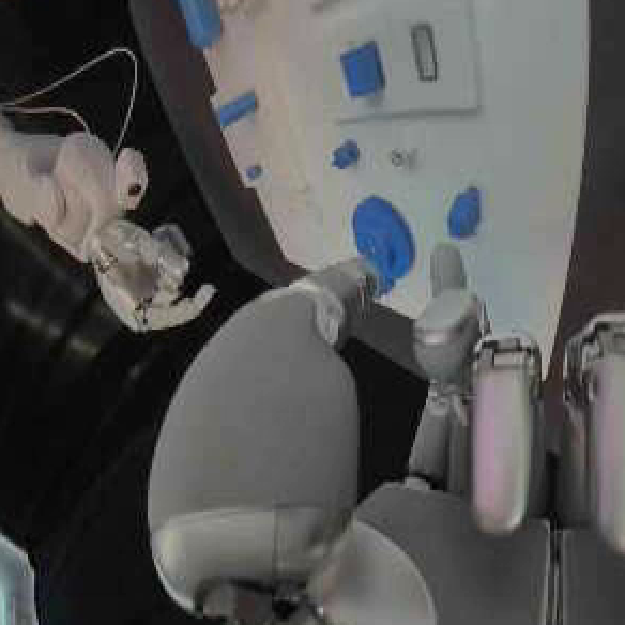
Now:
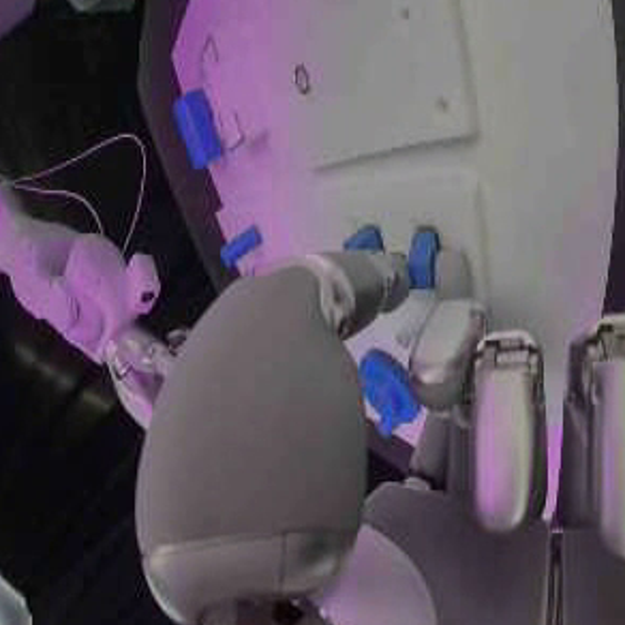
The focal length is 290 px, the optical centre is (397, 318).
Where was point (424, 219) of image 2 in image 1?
[420, 21]
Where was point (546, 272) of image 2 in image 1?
[534, 56]
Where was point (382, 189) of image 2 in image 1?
[379, 2]
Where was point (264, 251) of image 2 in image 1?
[260, 116]
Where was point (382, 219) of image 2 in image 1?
[379, 35]
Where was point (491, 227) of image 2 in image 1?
[480, 20]
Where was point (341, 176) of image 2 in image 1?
[340, 7]
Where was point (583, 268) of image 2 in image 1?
[567, 46]
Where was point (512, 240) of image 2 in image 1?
[500, 29]
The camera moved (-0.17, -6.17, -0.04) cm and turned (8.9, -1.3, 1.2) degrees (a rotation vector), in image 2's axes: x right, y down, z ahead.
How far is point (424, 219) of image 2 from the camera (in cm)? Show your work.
Match in image 1: (420, 21)
Lens distortion: too large to triangulate
Depth by eye ≈ 12.9 cm
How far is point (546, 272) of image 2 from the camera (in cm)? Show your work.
Match in image 1: (534, 56)
Lens distortion: too large to triangulate
Depth by eye ≈ 11.1 cm
